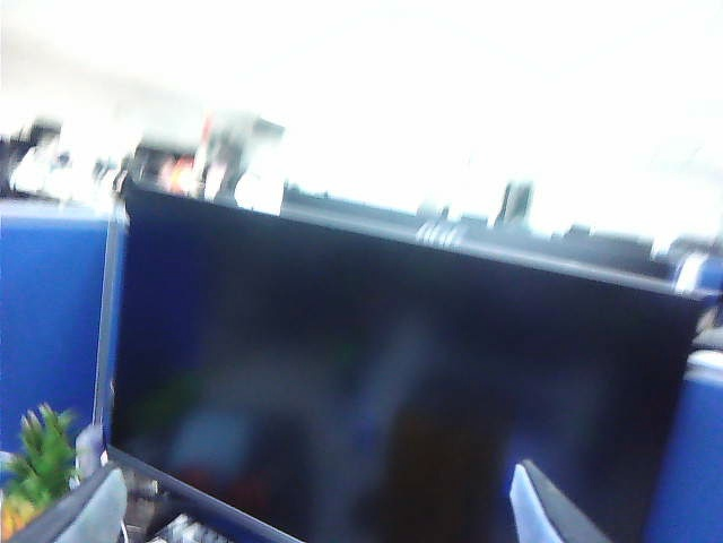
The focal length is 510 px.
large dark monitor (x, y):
(395, 384)
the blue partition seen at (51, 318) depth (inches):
30.4
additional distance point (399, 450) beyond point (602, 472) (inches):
3.0
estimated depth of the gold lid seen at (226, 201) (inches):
Gold lid not found.
